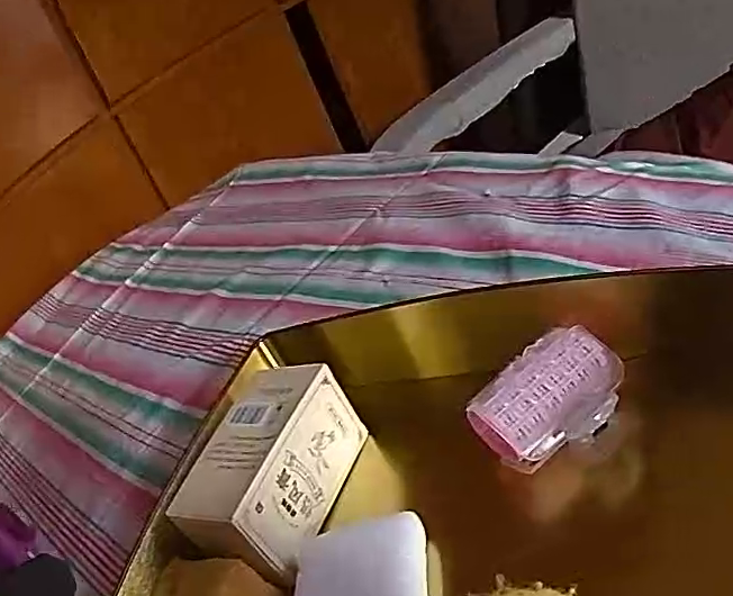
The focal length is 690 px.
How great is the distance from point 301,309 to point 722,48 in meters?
0.71

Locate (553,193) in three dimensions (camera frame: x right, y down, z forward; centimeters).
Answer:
(13.2, -7.9, 49.3)

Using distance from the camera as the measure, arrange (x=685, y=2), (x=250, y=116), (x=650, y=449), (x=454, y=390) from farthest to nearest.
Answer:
(x=250, y=116), (x=685, y=2), (x=454, y=390), (x=650, y=449)

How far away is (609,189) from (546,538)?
0.932 ft

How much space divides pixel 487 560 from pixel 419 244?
289 millimetres

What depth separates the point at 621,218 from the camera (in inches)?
16.95

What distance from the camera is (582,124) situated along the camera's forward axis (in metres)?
1.08

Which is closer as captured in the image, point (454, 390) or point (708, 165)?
point (454, 390)

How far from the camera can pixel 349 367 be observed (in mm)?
393

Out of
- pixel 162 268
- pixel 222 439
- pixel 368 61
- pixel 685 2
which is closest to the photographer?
pixel 222 439

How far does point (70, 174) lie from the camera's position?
983mm

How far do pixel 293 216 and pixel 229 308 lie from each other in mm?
143

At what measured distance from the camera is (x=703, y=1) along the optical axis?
0.83m

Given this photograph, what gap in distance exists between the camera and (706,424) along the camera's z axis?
0.27 metres

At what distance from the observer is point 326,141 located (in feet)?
4.38

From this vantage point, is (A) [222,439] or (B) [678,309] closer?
(B) [678,309]

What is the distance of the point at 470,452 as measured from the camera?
1.061 feet

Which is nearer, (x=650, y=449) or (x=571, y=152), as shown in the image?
(x=650, y=449)

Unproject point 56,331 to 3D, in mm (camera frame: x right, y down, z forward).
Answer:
(-388, 16, 804)

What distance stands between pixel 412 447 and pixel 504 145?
0.98 meters

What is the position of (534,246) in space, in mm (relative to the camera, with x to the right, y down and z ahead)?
(107, -34, 441)

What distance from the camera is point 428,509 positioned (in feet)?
1.01

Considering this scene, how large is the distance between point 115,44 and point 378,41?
1.832 ft
